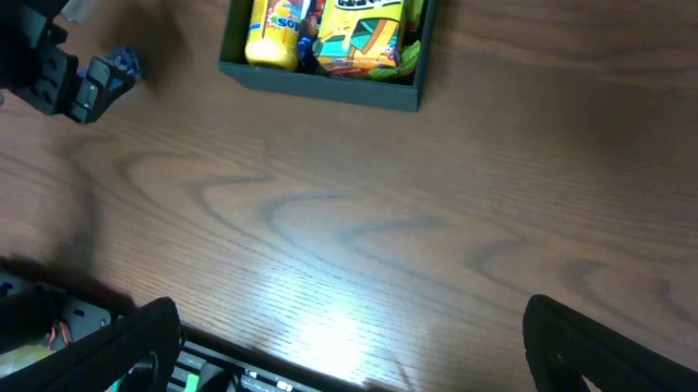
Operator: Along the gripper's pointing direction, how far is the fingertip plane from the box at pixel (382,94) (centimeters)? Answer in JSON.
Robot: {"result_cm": 28.3}
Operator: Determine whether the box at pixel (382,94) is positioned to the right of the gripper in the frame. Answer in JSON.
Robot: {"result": true}
